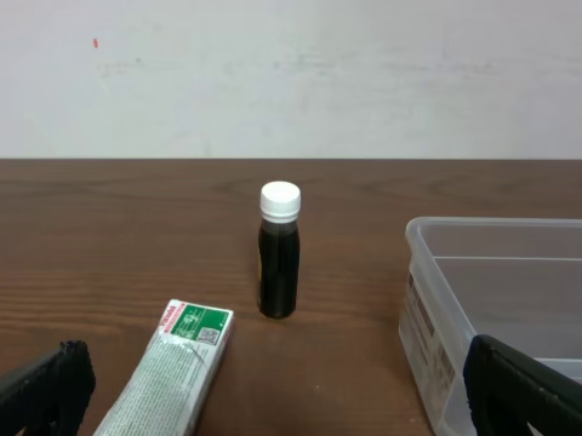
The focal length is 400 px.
<question>What's the distance from the claw tips to the container at (540,284) (cm)? Number only.</question>
<answer>29.7</answer>
<question>How far forward must the end effector still travel before its fingertips come level with the box at (158,406) (cm)? Number only.</question>
<answer>8.9</answer>
<question>is the box at (158,406) left of the jaws
(Y/N)</question>
<answer>Y</answer>
